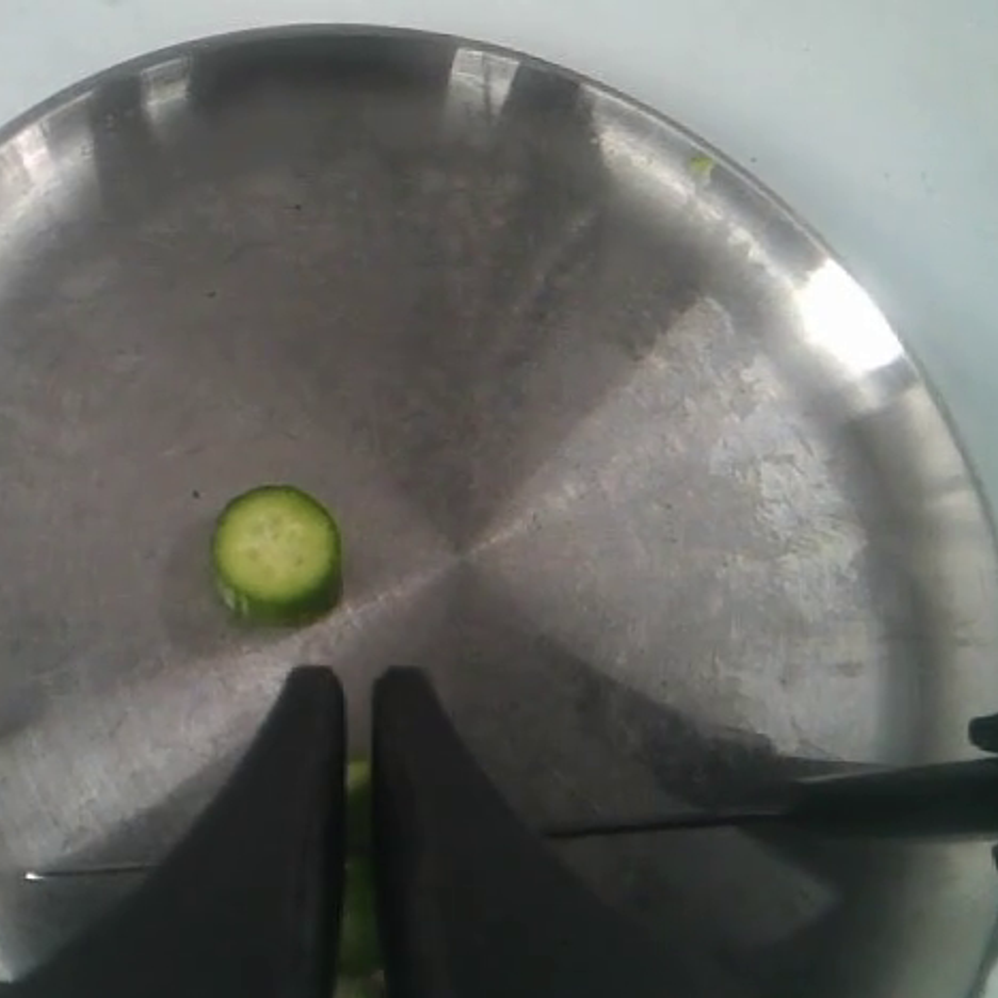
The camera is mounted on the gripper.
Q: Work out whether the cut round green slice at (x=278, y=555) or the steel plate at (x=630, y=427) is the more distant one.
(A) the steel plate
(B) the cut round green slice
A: A
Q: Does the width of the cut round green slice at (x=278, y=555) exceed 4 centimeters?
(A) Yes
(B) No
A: B
